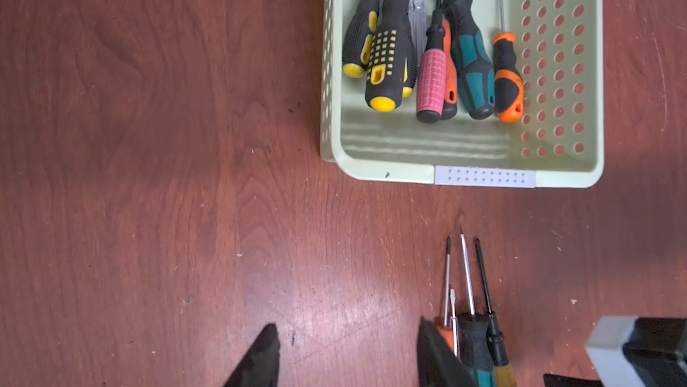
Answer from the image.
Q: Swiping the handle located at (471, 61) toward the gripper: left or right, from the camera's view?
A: left
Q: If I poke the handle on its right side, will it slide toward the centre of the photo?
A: yes
